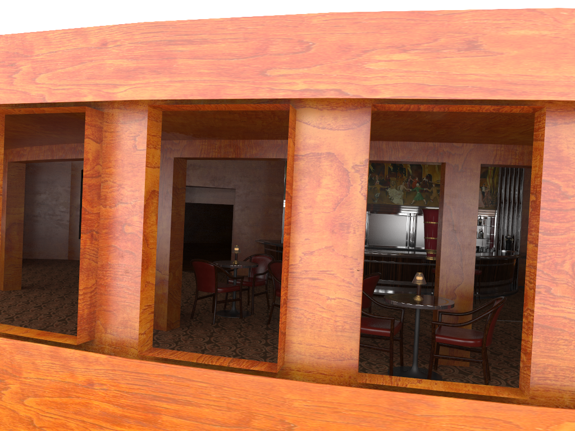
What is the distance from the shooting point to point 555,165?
2.57 metres

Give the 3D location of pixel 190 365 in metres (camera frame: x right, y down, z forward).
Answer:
(-0.58, 0.85, 2.97)

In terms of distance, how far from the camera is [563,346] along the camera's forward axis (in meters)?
2.58

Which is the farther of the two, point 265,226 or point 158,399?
point 265,226

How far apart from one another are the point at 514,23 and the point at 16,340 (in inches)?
131

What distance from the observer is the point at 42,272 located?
399 inches

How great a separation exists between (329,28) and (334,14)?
73mm

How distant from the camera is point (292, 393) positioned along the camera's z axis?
2.59 m

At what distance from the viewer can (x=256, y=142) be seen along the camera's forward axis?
5454mm

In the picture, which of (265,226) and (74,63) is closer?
(74,63)

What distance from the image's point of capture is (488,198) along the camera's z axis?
1460cm

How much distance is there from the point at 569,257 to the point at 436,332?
211 cm

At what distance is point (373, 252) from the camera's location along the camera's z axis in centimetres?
1147

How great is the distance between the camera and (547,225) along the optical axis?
8.46 ft

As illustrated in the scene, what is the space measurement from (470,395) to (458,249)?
2578 mm

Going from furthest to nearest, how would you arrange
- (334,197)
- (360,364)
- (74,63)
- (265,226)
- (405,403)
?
(265,226)
(360,364)
(74,63)
(334,197)
(405,403)

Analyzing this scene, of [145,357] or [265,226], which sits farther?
[265,226]

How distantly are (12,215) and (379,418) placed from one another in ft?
24.3

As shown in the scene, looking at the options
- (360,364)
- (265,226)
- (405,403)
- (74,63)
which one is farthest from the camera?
(265,226)

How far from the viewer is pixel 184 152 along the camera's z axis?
18.9 feet

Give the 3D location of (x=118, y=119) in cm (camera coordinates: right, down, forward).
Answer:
(-105, -64, 309)

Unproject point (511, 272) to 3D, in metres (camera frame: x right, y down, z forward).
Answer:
(5.92, 1.33, 13.18)

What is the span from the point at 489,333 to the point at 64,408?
337 cm
